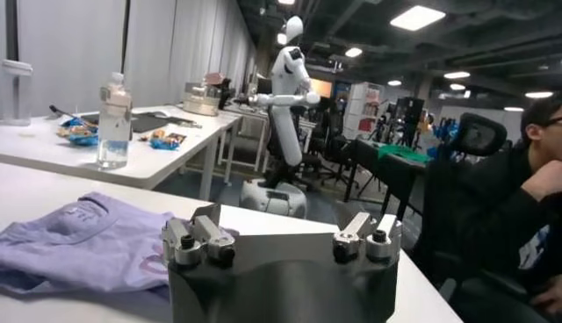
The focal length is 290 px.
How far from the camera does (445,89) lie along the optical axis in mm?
7184

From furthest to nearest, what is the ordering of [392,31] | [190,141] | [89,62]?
[392,31] → [89,62] → [190,141]

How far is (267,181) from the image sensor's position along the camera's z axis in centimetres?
253.2

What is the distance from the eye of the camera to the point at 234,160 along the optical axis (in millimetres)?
4052

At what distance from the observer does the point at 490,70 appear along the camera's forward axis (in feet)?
22.516

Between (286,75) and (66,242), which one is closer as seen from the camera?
(66,242)

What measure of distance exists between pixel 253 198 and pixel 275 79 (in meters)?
0.940

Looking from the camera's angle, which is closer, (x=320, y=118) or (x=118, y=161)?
(x=118, y=161)

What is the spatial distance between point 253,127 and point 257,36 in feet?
11.612

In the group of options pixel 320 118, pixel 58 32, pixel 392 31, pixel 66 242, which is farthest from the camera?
pixel 392 31

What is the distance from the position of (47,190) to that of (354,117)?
5.121 m

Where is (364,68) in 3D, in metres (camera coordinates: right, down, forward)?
(2.064, -2.470, 7.415)

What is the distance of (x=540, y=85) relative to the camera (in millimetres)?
6767

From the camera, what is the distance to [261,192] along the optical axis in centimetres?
233.5

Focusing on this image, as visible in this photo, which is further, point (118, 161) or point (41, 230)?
point (118, 161)

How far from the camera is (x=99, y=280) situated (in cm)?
32.9

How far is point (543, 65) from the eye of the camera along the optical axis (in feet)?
22.017

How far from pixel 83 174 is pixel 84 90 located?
2193mm

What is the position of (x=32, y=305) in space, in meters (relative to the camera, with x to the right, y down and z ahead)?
(-0.261, 0.146, 0.299)

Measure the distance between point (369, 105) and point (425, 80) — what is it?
3028 mm

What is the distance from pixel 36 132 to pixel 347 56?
7560 millimetres

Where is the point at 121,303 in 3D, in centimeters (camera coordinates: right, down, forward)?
(-18.3, 15.6, 32.6)

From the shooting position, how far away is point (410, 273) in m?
0.512
